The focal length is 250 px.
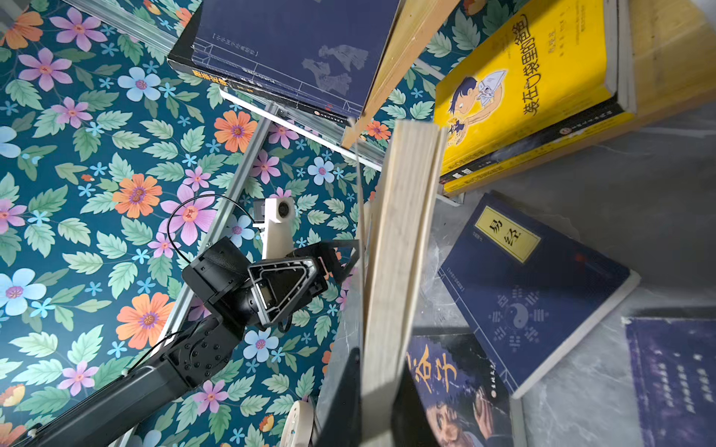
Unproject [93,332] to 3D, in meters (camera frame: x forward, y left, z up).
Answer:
(0.564, 0.631, -0.246)

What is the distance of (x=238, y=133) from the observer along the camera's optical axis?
2.426ft

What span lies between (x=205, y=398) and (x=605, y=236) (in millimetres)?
856

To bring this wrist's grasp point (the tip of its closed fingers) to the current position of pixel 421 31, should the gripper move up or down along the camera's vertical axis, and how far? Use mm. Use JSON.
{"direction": "up", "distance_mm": 172}

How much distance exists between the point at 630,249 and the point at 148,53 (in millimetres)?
1033

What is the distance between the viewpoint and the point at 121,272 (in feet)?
1.957

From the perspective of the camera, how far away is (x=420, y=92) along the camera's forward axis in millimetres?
595

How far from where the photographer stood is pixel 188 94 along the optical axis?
2.297ft

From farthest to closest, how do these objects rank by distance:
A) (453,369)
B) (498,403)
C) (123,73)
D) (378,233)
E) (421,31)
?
(123,73) → (453,369) → (498,403) → (421,31) → (378,233)

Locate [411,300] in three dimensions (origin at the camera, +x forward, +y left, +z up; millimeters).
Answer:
(65, -10, -20)

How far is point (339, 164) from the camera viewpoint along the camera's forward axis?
0.861 metres

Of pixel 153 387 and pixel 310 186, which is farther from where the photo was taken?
pixel 310 186

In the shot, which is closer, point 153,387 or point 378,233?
point 378,233

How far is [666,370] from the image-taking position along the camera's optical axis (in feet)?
0.498

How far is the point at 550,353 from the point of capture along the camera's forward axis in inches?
7.94

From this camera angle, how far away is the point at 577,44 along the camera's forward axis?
0.679ft

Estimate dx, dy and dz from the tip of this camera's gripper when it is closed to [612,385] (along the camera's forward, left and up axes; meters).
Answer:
(0.086, -0.172, -0.065)

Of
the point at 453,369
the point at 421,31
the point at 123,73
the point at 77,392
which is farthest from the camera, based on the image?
the point at 123,73

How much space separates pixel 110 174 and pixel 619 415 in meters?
0.950

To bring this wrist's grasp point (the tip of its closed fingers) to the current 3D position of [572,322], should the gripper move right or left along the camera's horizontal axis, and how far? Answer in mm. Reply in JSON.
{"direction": "right", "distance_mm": 158}

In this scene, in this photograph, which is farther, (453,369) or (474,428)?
(453,369)

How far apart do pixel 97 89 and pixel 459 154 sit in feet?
2.883

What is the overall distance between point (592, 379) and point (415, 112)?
0.599m

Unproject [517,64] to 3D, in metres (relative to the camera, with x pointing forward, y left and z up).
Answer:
(0.265, -0.150, 0.149)

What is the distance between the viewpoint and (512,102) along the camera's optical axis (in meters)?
0.258

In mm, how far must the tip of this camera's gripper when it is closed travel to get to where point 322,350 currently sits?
758

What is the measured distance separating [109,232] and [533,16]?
894 millimetres
